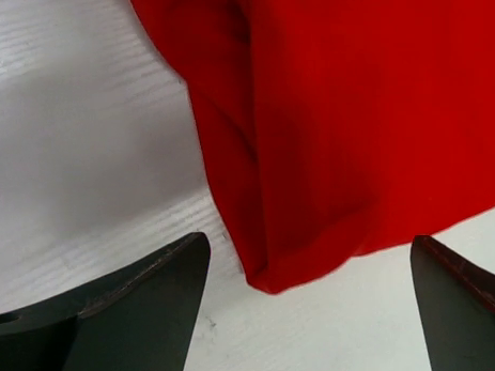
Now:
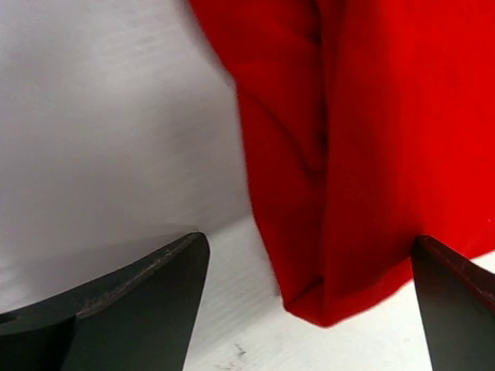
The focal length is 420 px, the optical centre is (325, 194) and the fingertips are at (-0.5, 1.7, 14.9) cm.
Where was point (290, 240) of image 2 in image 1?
[247, 219]
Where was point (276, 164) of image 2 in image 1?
[229, 151]
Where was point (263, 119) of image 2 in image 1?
[212, 113]
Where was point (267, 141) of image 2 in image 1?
[219, 132]
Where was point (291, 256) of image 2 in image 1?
[249, 233]
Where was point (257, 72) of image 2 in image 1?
[202, 70]
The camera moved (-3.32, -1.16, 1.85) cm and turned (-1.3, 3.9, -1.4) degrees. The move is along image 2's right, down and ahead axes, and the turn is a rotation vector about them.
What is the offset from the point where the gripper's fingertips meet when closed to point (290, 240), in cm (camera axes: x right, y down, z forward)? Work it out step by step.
In image 1: (247, 219)
Lens distortion: small
Without the rotation = (247, 219) rotated by (1.3, -3.9, 1.4) degrees = (217, 207)
Disparity in x = 217 − 290 = -73 px
Pixels from centre = 217 − 325 = -108 px
Depth = (focal length × move right − pixels from centre × move ahead) / disparity = (420 × (-3.32) − (-108) × 1.85) / (-73) = (-1394.4 − (-199.8)) / (-73) = -1194.6 / (-73) = 16.4 cm
Right of the camera = (x − centre x) × depth / focal length = (290 − 325) × 16.4 / 420 = -1.4 cm
Down from the camera = (y − centre y) × depth / focal length = (240 − 194) × 16.4 / 420 = 1.8 cm
From the fingertips = (right, down, depth) − fingertips = (-1.4, 1.8, 16.4) − (-0.5, 1.7, 14.9) = (-0.9, 0.1, 1.5) cm
Between the fingers? maybe
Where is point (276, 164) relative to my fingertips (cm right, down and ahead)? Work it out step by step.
In image 1: (229, 151)
Lens distortion: small
Without the rotation = (229, 151) rotated by (1.3, -3.9, 1.4) degrees = (199, 138)
Disparity in x = 199 − 276 = -77 px
Pixels from centre = 199 − 325 = -126 px
Depth = (focal length × move right − pixels from centre × move ahead) / disparity = (420 × (-3.32) − (-126) × 1.85) / (-77) = (-1394.4 − (-233.1)) / (-77) = -1161.3 / (-77) = 15.1 cm
Right of the camera = (x − centre x) × depth / focal length = (276 − 325) × 15.1 / 420 = -1.8 cm
Down from the camera = (y − centre y) × depth / focal length = (164 − 194) × 15.1 / 420 = -1.1 cm
From the fingertips = (right, down, depth) − fingertips = (-1.8, -1.1, 15.1) − (-0.5, 1.7, 14.9) = (-1.3, -2.8, 0.2) cm
Between the fingers? no
